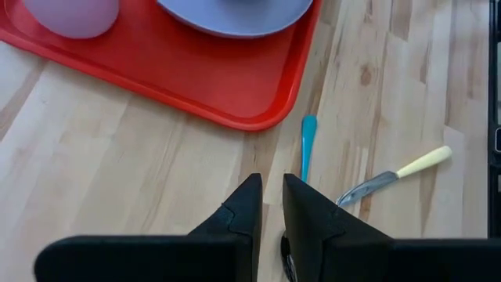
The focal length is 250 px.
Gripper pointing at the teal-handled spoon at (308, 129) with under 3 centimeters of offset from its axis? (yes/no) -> no
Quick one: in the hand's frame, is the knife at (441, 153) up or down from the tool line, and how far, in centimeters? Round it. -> down by 9 centimeters
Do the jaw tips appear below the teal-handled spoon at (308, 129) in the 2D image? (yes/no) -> yes
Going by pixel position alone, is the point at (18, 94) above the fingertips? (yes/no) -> yes
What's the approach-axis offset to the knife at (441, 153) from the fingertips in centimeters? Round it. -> 25 centimeters
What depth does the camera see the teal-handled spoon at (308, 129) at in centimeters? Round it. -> 33 centimeters
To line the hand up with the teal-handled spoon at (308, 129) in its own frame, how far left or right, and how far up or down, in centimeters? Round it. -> right by 6 centimeters; down by 4 centimeters
